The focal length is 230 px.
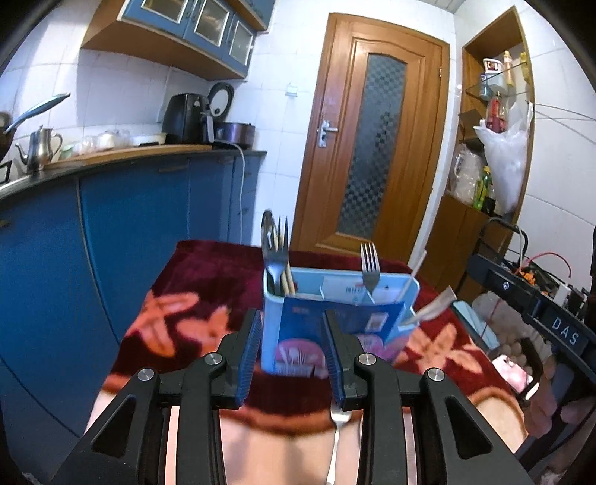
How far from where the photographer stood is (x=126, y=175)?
48.2 centimetres

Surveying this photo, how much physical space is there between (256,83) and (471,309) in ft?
5.589

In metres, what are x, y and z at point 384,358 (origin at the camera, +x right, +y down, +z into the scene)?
(0.114, 0.129, 0.252)

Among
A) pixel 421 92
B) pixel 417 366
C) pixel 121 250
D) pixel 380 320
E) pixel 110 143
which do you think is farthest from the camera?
pixel 421 92

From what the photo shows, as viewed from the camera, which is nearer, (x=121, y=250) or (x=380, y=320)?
(x=380, y=320)

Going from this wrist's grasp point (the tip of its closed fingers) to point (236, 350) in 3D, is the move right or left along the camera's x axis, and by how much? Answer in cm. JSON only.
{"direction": "left", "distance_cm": 2.3}

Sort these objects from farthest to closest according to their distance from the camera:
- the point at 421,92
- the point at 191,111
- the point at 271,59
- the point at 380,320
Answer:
the point at 271,59 → the point at 421,92 → the point at 191,111 → the point at 380,320

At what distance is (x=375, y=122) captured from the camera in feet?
3.938

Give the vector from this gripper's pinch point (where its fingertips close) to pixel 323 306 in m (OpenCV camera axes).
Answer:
(0.027, 0.010, 0.070)

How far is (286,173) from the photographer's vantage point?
1477 millimetres

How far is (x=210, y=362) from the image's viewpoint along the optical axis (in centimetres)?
7.7

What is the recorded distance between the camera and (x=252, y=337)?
0.098m

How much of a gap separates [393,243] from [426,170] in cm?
56.0

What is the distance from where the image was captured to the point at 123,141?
0.674 metres

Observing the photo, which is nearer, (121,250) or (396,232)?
(121,250)

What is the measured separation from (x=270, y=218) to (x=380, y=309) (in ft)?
0.465

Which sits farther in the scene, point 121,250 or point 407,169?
point 407,169

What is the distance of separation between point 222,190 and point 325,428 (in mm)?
1097

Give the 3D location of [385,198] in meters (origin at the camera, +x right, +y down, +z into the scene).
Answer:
(0.604, -0.372, 1.388)

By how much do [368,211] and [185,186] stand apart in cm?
112.7

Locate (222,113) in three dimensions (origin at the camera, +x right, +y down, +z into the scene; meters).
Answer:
(-0.478, -0.951, 1.285)

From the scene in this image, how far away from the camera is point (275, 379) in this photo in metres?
0.237

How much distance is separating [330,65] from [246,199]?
1.057m

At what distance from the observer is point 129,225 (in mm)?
552

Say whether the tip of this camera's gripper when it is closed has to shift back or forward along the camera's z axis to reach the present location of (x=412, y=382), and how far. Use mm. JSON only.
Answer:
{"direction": "back", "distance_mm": 67}

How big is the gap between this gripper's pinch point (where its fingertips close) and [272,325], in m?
0.095

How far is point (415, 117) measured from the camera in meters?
1.121
